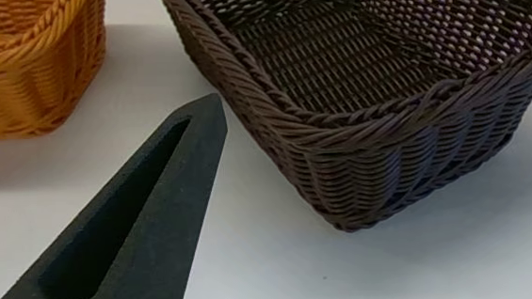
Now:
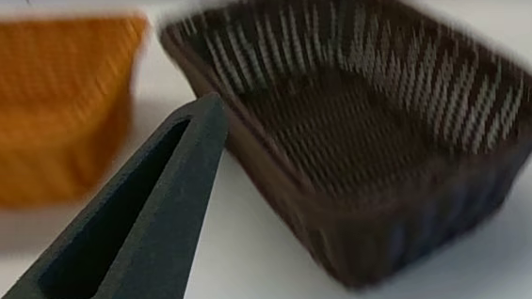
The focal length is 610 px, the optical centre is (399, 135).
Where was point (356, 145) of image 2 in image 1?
[349, 74]
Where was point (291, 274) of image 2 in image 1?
[276, 211]
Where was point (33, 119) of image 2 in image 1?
out of view
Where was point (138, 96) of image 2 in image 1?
[109, 22]
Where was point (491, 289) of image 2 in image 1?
[498, 228]
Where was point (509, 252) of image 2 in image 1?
[518, 189]
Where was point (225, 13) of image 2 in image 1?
out of view
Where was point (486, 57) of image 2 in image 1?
out of view
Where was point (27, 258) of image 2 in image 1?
out of view
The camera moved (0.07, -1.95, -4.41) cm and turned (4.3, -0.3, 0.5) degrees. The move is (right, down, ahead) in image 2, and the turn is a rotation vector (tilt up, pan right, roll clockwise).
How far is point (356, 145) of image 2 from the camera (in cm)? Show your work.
In image 1: (349, 74)
Lens distortion: small
With the camera's turn undone = (349, 74) rotated by (-4.3, 0.3, -0.5) degrees = (352, 120)
Shift in y = 120 − 145 = -25 px
Pixels from centre = 120 − 135 = -15 px
Depth = (focal length × move down − pixels from centre × move ahead) ÷ shift = (610 × (-1.95) − (-15) × (-4.41)) ÷ (-25) = (-1189.5 − 66.15) ÷ (-25) = -1255.65 ÷ (-25) = 50.2 cm
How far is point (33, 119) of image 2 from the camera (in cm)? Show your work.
In image 1: out of view, so can't triangulate
Estimated depth ≈ 57.6 cm
